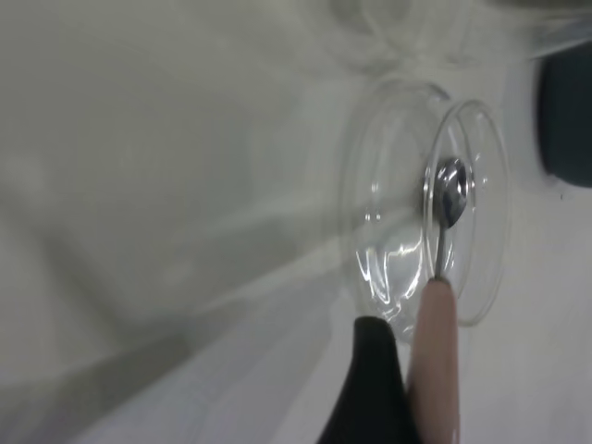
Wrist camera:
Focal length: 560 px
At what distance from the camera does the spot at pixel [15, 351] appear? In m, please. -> 0.096
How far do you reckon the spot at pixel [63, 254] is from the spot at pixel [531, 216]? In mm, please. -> 299
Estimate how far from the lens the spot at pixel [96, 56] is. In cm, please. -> 10.7
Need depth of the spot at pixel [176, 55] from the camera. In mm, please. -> 122
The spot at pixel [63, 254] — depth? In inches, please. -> 4.0
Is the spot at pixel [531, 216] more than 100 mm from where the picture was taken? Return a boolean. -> true
